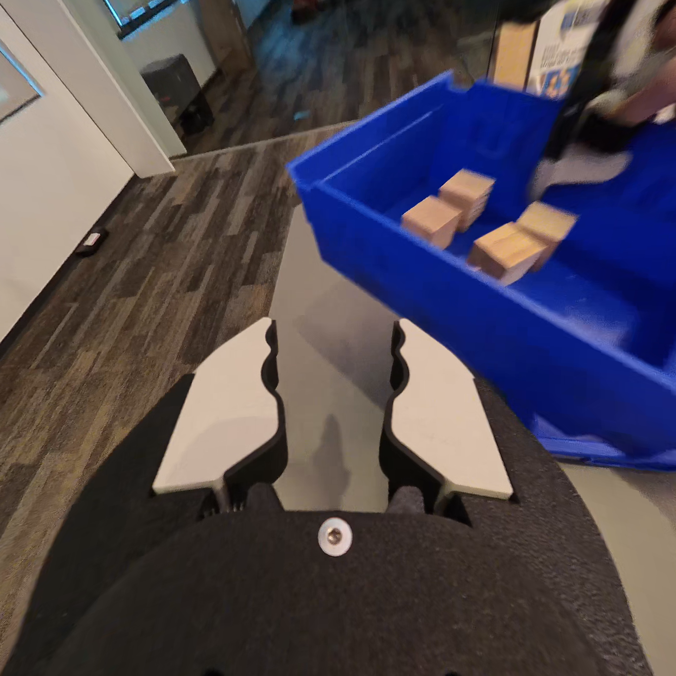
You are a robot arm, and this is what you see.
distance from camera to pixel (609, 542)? approx. 29.0 cm
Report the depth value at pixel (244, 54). approx. 396.1 cm
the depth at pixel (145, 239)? approx. 218.5 cm
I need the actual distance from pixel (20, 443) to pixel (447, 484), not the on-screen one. approx. 214.1 cm
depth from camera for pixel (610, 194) approx. 24.0 cm
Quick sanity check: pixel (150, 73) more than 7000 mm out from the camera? no
